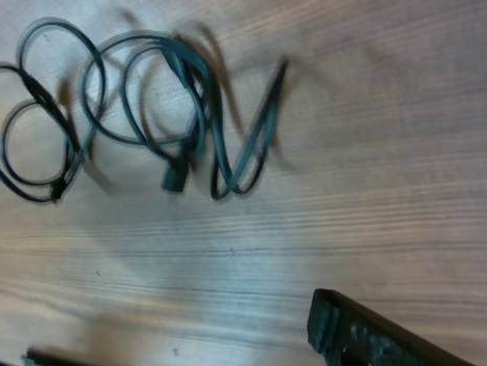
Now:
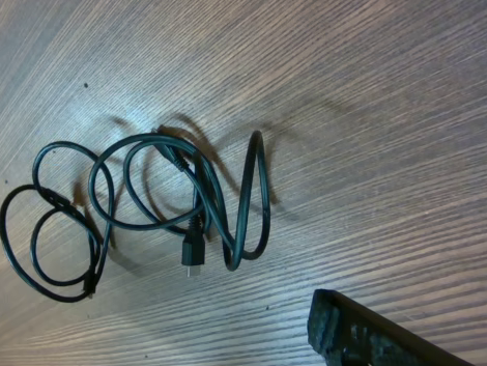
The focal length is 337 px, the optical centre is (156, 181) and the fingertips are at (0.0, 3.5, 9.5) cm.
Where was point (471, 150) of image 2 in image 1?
out of view
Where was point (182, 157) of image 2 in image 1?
[190, 72]
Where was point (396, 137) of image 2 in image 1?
[424, 101]
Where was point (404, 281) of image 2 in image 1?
[374, 249]
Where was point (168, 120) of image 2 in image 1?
[184, 26]
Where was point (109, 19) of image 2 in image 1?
out of view
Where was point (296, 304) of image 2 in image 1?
[261, 250]
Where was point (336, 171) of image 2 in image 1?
[348, 125]
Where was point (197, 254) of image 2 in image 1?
[178, 181]
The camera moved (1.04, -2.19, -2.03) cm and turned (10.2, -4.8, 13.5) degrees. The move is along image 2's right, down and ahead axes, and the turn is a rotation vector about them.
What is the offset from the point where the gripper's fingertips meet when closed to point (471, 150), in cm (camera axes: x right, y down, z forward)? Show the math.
In image 1: out of view, so can't triangulate
Depth by eye ≈ 19.2 cm
Right of the camera ≈ 18.2 cm
Down from the camera ≈ -1.8 cm
From the fingertips = (right, down, depth) − fingertips = (18.2, -1.8, 19.2) − (0.0, 3.5, 9.5) = (18.2, -5.3, 9.7) cm
If I closed now, would that point be between the fingertips? no
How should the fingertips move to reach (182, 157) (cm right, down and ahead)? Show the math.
In image 1: (190, 72)
Lens distortion: small
Without the rotation = (190, 72) rotated by (-10.2, 4.8, -13.5) degrees = (198, 126)
Parallax in y = 126 − 157 = -31 px
Pixels from centre = 126 − 181 = -55 px
Depth = (focal length × move down − pixels from centre × move ahead) / parallax = (337 × (-2.19) − (-55) × (-2.03)) / (-31) = (-738.03 − 111.65) / (-31) = -849.68 / (-31) = 27.4 cm
Right of the camera = (x − centre x) × depth / focal length = (182 − 156) × 27.4 / 337 = 2.1 cm
Down from the camera = (y − centre y) × depth / focal length = (157 − 181) × 27.4 / 337 = -2.0 cm
From the fingertips = (right, down, depth) − fingertips = (2.1, -2.0, 27.4) − (0.0, 3.5, 9.5) = (2.1, -5.5, 17.9) cm
If I closed now, would that point be between the fingertips? no
